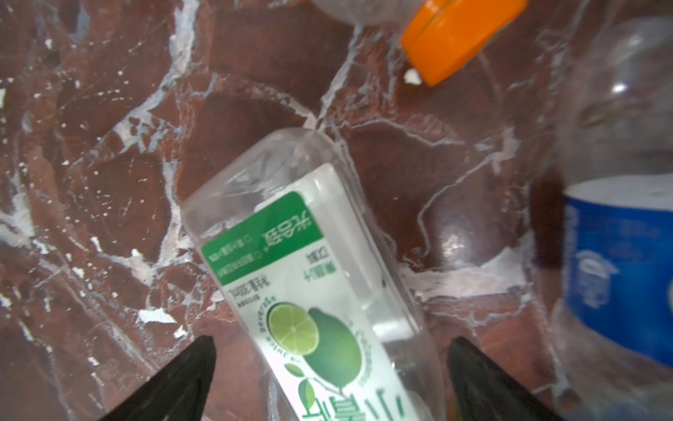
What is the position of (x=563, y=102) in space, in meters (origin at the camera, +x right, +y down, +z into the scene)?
(0.098, -0.042, 0.099)

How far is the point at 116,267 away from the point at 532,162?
9.55 inches

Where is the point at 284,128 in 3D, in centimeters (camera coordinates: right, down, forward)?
(-2.3, -3.9, 12.0)

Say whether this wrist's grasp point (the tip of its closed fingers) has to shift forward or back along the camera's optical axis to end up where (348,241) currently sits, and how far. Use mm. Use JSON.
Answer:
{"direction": "back", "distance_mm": 17}

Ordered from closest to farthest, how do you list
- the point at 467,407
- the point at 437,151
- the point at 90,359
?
the point at 467,407, the point at 437,151, the point at 90,359

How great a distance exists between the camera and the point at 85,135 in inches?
5.52

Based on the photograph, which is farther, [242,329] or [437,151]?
[242,329]

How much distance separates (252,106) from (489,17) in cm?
10.0

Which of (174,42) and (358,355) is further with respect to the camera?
(174,42)

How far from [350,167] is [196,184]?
0.288 ft

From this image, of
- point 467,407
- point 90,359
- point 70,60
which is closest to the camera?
point 467,407

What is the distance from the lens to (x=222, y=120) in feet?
0.409

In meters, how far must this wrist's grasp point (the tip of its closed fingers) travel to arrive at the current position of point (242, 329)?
0.079

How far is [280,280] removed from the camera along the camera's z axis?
0.279 ft

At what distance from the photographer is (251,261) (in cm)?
8.7

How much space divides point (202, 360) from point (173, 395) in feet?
0.049

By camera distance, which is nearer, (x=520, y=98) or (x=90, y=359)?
(x=520, y=98)

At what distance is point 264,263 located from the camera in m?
0.085

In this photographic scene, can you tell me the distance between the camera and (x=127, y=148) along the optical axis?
0.137 meters

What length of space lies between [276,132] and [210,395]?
0.172m

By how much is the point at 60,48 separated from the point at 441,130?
209 millimetres

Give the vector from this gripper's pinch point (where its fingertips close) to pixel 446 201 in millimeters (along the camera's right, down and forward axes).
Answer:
(56, -55, 19)

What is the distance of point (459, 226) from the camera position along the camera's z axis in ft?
0.377

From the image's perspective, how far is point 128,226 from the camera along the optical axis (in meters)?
0.148

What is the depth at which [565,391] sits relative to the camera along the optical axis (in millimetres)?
122

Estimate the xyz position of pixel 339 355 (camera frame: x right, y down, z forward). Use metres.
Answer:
(0.004, 0.049, 0.087)

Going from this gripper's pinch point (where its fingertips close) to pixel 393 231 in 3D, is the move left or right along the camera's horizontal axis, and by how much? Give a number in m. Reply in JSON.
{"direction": "right", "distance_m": 0.032}
